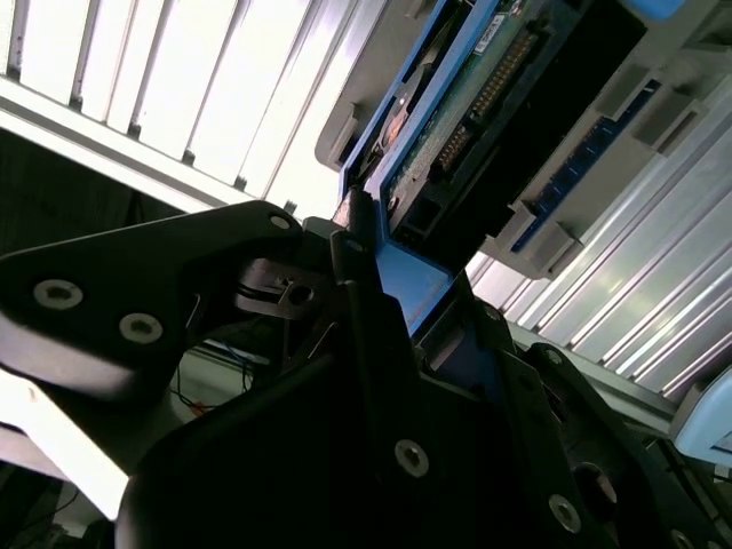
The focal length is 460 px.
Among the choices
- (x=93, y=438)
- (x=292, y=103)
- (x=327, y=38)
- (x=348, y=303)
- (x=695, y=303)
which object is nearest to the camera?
(x=93, y=438)

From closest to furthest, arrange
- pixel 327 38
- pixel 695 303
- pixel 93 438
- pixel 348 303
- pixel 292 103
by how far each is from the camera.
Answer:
1. pixel 93 438
2. pixel 348 303
3. pixel 327 38
4. pixel 292 103
5. pixel 695 303

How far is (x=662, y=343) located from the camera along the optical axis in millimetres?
405

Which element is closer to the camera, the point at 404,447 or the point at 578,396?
the point at 404,447

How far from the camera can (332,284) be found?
111 mm

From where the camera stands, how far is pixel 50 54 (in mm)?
290

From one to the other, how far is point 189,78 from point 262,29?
2.33 inches

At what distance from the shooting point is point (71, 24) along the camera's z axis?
28.1 centimetres

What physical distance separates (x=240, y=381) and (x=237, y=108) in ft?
3.779

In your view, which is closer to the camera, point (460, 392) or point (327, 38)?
point (460, 392)

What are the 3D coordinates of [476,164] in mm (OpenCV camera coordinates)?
(30, -28, 120)

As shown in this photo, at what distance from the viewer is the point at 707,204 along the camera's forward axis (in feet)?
1.101

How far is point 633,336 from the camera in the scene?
15.81 inches

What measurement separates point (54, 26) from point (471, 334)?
0.324 m

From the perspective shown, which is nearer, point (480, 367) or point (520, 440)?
point (520, 440)

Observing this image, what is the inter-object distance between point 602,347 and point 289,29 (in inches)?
14.35

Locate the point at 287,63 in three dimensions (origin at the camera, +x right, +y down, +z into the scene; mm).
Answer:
(-50, -134, 291)

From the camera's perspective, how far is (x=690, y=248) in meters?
0.355

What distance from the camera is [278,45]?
0.938 feet

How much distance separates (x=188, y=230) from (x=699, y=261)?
0.405m

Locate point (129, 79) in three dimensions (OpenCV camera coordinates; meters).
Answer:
(-0.156, -0.127, 0.298)

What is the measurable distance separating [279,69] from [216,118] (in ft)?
0.183

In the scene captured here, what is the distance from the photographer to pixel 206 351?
1289 mm
